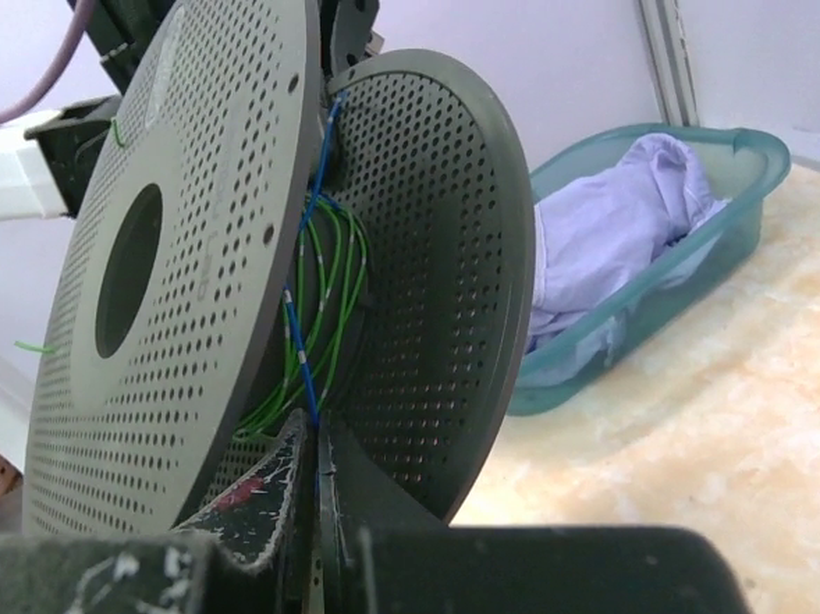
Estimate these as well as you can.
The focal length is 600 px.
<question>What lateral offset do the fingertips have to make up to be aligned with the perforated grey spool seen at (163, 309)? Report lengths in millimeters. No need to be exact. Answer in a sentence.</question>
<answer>That's 38 millimeters to the left.</answer>
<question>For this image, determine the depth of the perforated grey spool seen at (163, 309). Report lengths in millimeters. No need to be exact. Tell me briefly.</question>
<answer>Looks like 143 millimeters.</answer>
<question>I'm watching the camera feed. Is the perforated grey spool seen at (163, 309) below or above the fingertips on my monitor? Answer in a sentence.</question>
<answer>In the picture, the perforated grey spool seen at (163, 309) is above the fingertips.</answer>
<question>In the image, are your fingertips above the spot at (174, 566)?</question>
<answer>Yes.</answer>
